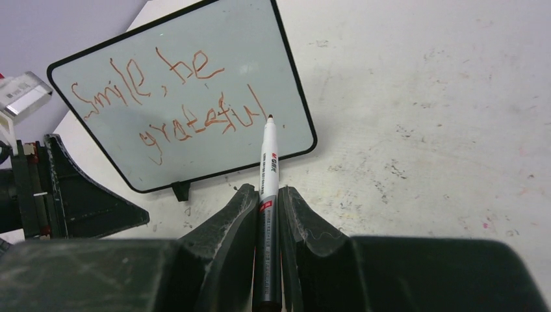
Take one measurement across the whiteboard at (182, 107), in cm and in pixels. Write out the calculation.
True span: about 21.0 cm
Edge pixels: (156, 21), (204, 177)
Apparent span = sqrt((204 - 156)^2 + (177 - 21)^2) = 163 px
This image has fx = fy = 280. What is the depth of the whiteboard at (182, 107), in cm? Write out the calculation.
Depth = focal length * true span / apparent span = 280 * 21.0 / 163 = 36.1 cm
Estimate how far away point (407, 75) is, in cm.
41.3
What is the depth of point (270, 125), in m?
0.184
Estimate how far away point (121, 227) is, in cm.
28.7
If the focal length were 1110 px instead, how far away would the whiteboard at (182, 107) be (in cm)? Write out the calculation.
Depth = focal length * true span / apparent span = 1110 * 21.0 / 163 = 143.0 cm
